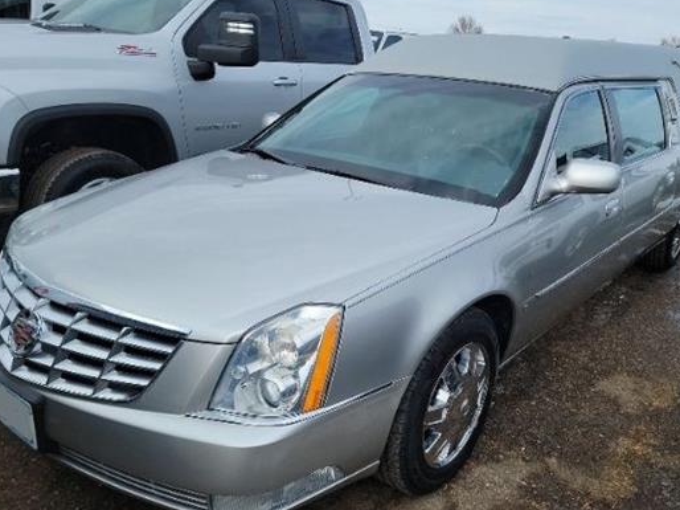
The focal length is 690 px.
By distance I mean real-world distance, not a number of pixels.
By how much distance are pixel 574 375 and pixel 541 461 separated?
0.96 m

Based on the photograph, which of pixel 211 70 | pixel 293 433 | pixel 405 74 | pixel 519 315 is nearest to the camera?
pixel 293 433

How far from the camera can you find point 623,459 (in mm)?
2992

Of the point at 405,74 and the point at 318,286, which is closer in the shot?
the point at 318,286

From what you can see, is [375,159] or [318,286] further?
[375,159]

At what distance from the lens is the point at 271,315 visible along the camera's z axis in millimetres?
2052

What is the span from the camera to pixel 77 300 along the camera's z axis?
2152mm

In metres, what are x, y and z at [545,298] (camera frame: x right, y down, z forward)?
(0.96, 0.20, 3.19)

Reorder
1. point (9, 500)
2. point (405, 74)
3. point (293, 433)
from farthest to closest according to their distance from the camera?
point (405, 74), point (9, 500), point (293, 433)

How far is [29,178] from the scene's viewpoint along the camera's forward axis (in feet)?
13.9

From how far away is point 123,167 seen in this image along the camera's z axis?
4373mm

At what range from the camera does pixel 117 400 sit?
206cm

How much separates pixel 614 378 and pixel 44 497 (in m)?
2.88

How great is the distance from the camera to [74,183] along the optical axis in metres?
4.15

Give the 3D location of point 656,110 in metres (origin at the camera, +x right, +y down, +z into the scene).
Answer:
(2.11, -0.96, 4.58)

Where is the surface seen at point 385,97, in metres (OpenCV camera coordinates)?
(0.24, -0.82, 3.64)

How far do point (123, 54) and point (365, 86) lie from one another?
1.65 metres

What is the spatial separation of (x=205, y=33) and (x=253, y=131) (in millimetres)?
764

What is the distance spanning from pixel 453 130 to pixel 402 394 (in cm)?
146

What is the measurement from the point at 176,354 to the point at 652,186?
3.43 m

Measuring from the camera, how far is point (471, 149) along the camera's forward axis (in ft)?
10.4

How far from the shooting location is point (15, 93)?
3877mm

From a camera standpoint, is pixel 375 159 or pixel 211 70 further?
pixel 211 70
